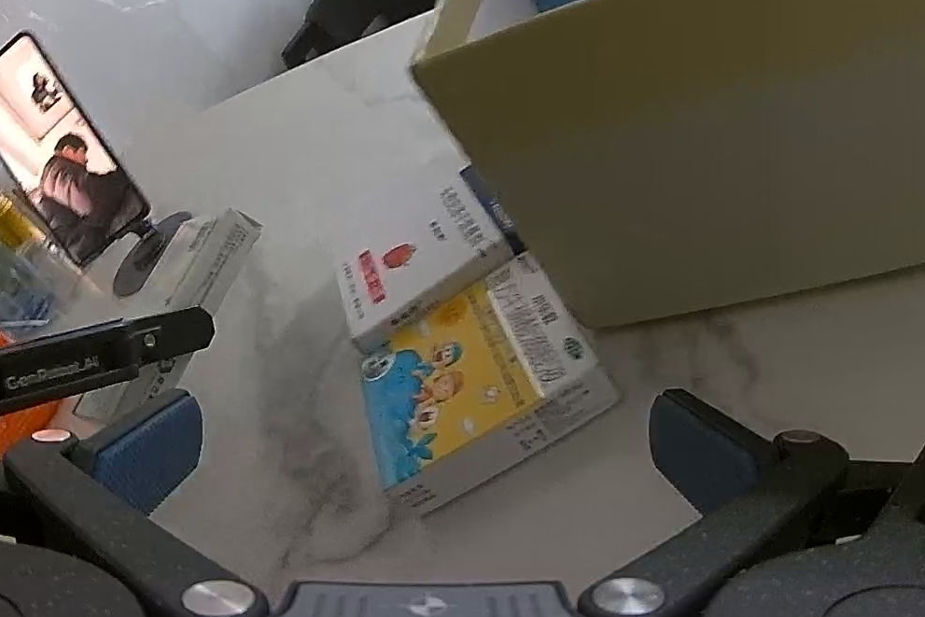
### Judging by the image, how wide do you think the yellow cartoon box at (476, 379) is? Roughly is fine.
approx. 8 cm

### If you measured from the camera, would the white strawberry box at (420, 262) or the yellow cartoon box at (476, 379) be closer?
the yellow cartoon box

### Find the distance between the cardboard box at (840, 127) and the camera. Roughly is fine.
approx. 15 cm

